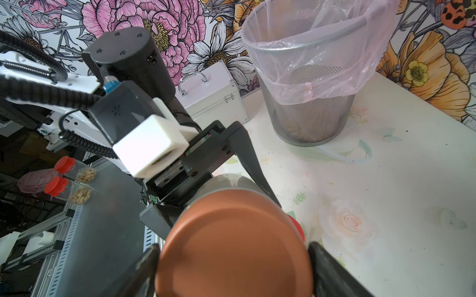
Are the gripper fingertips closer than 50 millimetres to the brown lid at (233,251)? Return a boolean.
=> True
